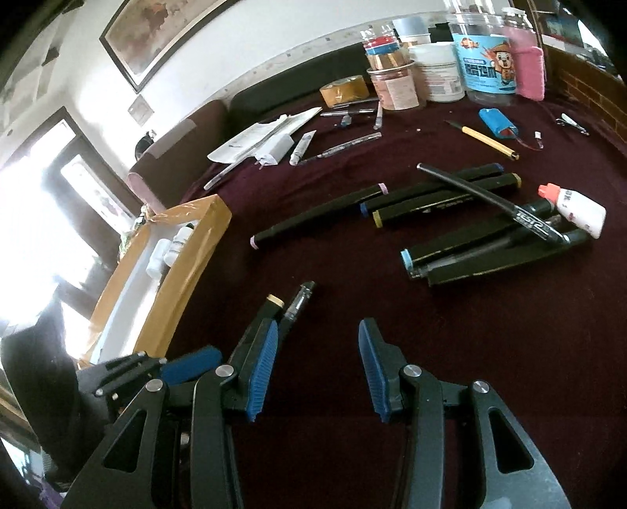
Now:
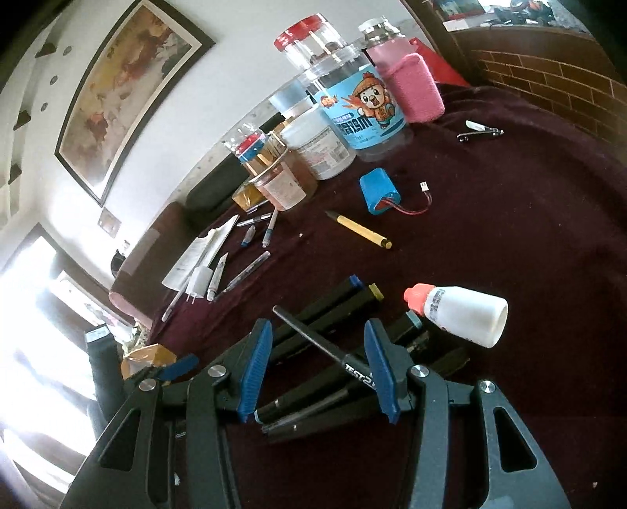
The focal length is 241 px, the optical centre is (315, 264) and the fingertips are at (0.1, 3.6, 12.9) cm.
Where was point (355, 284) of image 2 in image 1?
[500, 168]
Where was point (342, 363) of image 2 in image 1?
[514, 211]
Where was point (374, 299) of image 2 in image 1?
[515, 184]
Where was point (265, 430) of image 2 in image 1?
[418, 274]
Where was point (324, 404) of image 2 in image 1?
[486, 249]
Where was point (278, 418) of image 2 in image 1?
[432, 262]
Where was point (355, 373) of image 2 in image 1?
[525, 220]
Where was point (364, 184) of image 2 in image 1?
[484, 114]
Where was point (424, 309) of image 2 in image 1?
[558, 199]
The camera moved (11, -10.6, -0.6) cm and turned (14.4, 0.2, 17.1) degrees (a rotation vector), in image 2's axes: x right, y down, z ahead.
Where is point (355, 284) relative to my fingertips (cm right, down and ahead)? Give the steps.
In image 1: (500, 168)
Lens distortion: too large to triangulate
Depth ≈ 18.9 cm
Right of the camera = (x - centre x) · depth / focal length = (355 - 315) · 18.9 / 241 = 3.1 cm
Down from the camera = (y - centre y) · depth / focal length = (284 - 264) · 18.9 / 241 = 1.6 cm
From the fingertips = (right, down, depth) - fingertips = (3.1, 1.6, 18.9) - (0.1, 3.6, 12.9) = (3.0, -2.0, 6.0) cm
Between the fingers? no
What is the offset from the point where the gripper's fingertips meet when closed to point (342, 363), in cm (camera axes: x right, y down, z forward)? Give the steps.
In image 1: (514, 211)
Lens distortion: too large to triangulate
Depth ≈ 14.0 cm
Right of the camera ≈ 1.7 cm
Down from the camera ≈ 6.1 cm
From the fingertips = (right, down, depth) - fingertips = (1.7, 6.1, 14.0) - (0.1, 3.6, 12.9) = (1.6, 2.5, 1.1) cm
Between the fingers? no
